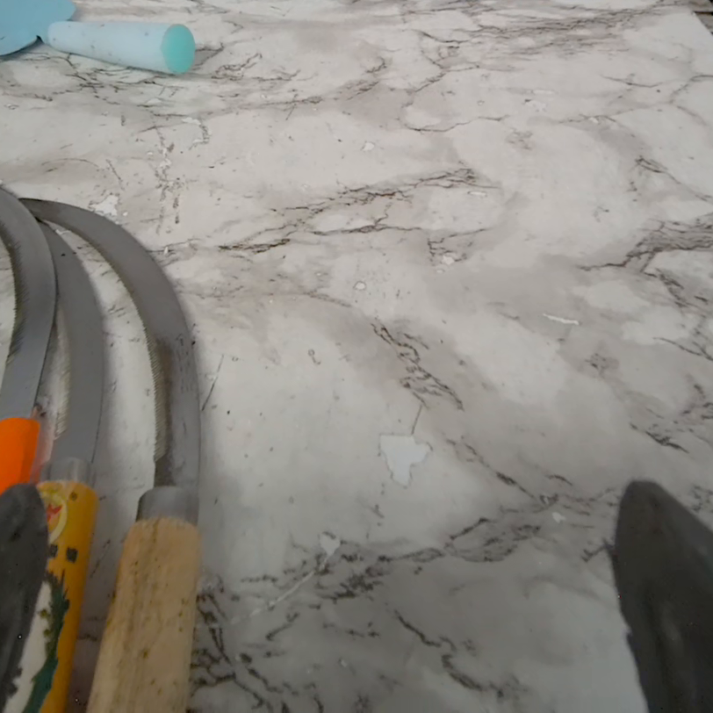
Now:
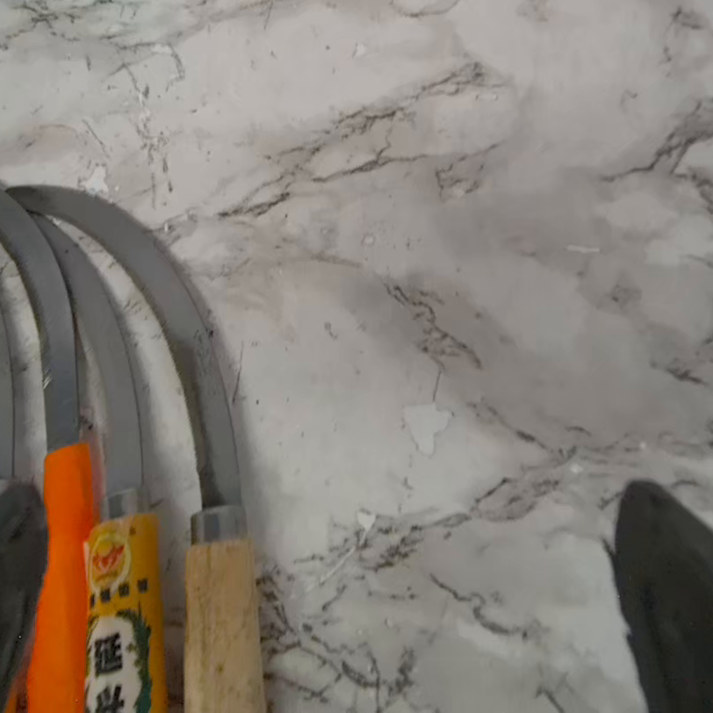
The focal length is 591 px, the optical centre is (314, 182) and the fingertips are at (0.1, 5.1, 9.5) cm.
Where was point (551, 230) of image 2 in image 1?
[533, 301]
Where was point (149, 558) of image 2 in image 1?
[84, 532]
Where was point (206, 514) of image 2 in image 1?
[158, 493]
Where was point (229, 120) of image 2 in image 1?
[242, 178]
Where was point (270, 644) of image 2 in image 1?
[199, 673]
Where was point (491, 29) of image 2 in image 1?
[483, 148]
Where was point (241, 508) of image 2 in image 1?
[195, 508]
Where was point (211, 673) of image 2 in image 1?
[133, 658]
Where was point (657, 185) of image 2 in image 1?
[629, 279]
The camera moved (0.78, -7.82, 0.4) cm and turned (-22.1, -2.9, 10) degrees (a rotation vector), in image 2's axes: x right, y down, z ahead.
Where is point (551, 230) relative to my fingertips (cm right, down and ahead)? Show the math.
In image 1: (533, 301)
Lens distortion: small
Without the rotation = (533, 301) rotated by (22.1, 2.9, -10) degrees = (568, 27)
Parallax in y = 27 - 230 = -203 px
Pixels from centre = 27 - 182 = -155 px
Depth = (focal length * move down - pixels from centre * move ahead) / parallax = (591 * (-7.82) - (-155) * 0.4) / (-203) = (-4621.62 - (-62)) / (-203) = -4559.62 / (-203) = 22.5 cm
Right of the camera = (x - centre x) * depth / focal length = (551 - 314) * 22.5 / 591 = 9.0 cm
Down from the camera = (y - centre y) * depth / focal length = (230 - 182) * 22.5 / 591 = 1.8 cm
From the fingertips = (right, down, depth) - fingertips = (9.0, 1.8, 22.5) - (0.1, 5.1, 9.5) = (8.9, -3.3, 13.0) cm
Between the fingers? no
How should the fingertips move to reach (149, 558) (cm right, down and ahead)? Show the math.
In image 1: (84, 532)
Lens distortion: small
Without the rotation = (84, 532) rotated by (22.1, 2.9, -10) degrees = (183, 294)
Parallax in y = 294 - 558 = -264 px
Pixels from centre = 294 - 182 = 112 px
Depth = (focal length * move down - pixels from centre * move ahead) / parallax = (591 * (-7.82) - 112 * 0.4) / (-264) = (-4621.62 - 44.8) / (-264) = -4666.42 / (-264) = 17.7 cm
Right of the camera ~ -5.0 cm
Down from the camera ~ 10.5 cm
From the fingertips = (right, down, depth) - fingertips = (-5.0, 10.5, 17.7) - (0.1, 5.1, 9.5) = (-5.1, 5.4, 8.2) cm
Between the fingers? no
